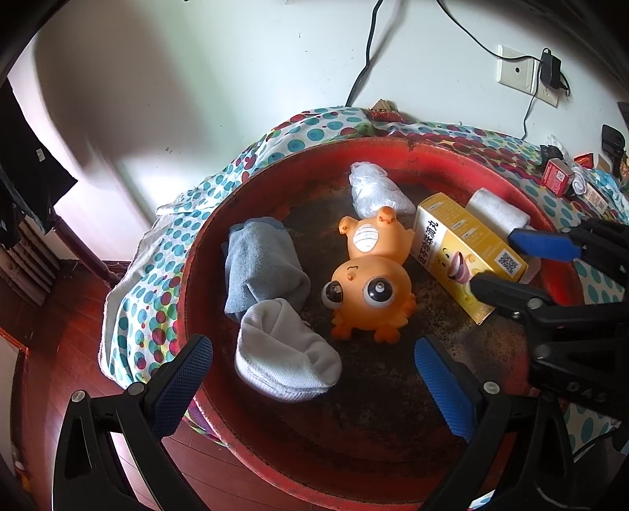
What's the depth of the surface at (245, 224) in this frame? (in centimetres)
~19.2 cm
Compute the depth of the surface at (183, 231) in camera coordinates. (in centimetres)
~48.0 cm
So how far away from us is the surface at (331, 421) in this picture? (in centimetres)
~12.4 cm
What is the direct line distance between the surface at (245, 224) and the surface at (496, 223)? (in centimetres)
~19.9 cm
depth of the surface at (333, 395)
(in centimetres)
~13.5 cm
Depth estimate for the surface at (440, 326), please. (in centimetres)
~15.0 cm
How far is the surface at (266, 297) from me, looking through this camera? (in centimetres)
~14.1 cm
